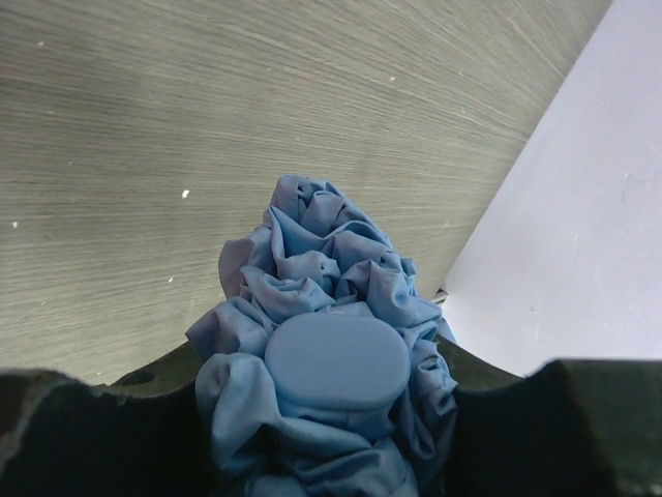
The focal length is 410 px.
Determine whether the oval blue cap is narrower than 0.045 m.
[A] No
[B] Yes
Answer: B
What's the span of the oval blue cap along its longest direction?
[A] 0.028 m
[B] 0.013 m
Answer: A
Out of the oval blue cap and the fabric at (318, 256), which is closer in?
[A] the oval blue cap
[B] the fabric
Answer: A
